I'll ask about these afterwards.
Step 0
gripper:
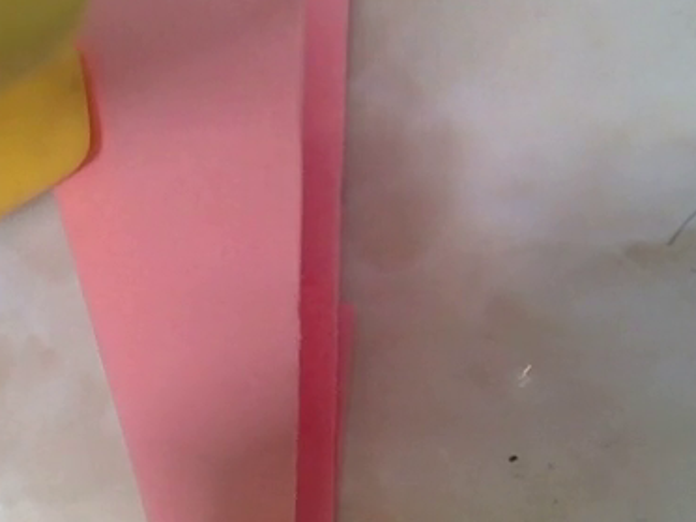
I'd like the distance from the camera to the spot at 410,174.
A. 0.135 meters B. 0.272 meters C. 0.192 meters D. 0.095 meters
D
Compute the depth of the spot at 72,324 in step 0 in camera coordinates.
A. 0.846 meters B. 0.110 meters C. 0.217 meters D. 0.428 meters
B
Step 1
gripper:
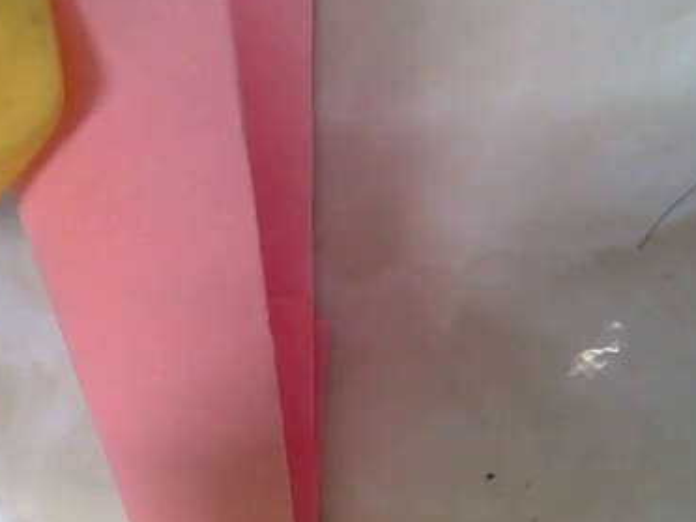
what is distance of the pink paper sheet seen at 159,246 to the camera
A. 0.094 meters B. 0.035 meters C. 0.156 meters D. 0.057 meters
A
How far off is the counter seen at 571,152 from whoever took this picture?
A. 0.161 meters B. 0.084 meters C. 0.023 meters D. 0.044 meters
B
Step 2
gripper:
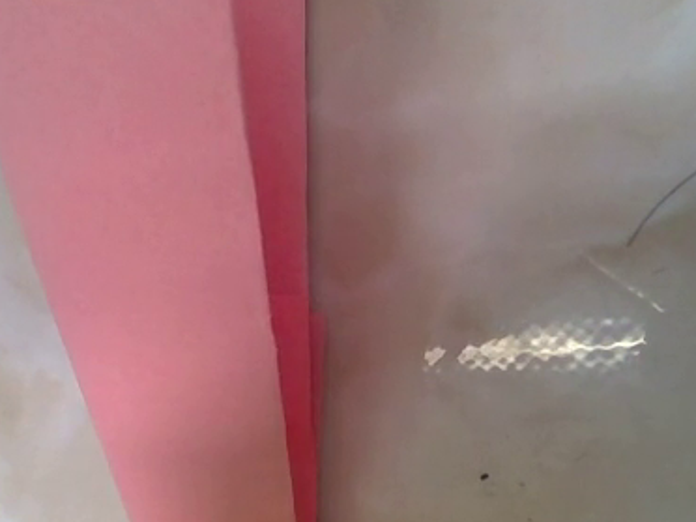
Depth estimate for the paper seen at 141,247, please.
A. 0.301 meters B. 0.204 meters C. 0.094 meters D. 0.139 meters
C
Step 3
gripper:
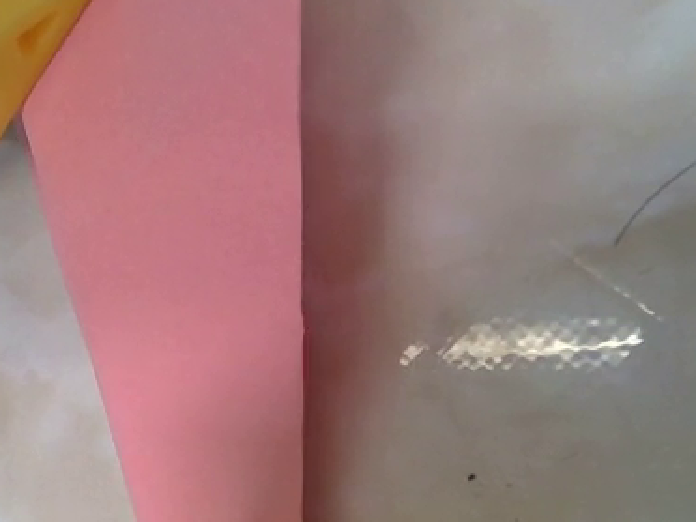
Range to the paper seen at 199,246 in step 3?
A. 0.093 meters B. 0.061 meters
A
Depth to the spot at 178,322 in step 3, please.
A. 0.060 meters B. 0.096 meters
B
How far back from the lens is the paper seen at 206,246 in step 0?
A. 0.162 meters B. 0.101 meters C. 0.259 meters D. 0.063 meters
B
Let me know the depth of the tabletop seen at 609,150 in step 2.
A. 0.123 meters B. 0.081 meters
B
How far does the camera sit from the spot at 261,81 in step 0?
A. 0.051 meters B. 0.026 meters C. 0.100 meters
C
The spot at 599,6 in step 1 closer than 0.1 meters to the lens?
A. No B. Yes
B
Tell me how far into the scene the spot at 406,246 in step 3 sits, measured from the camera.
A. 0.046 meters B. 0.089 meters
B
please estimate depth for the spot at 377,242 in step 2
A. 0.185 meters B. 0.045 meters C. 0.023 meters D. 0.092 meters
D
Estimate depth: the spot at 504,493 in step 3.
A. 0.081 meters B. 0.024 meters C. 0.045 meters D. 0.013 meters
A
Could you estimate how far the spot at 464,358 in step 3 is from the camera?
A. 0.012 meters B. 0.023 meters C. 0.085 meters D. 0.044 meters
C
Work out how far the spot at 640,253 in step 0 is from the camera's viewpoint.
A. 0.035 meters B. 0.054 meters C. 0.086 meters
C
